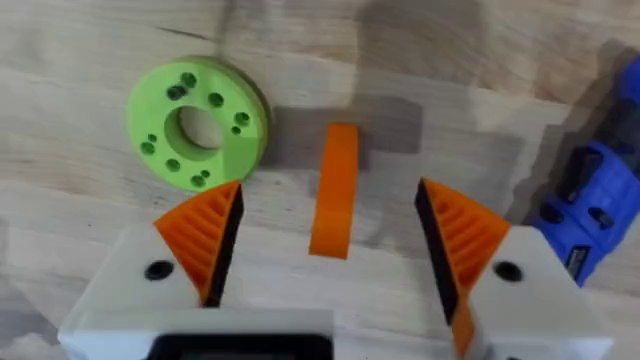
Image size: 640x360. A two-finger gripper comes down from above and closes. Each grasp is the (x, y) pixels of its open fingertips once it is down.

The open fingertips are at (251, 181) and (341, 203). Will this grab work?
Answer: No

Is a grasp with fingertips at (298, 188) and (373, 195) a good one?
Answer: Yes

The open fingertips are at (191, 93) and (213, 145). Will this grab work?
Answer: No

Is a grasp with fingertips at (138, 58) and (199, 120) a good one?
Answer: Yes

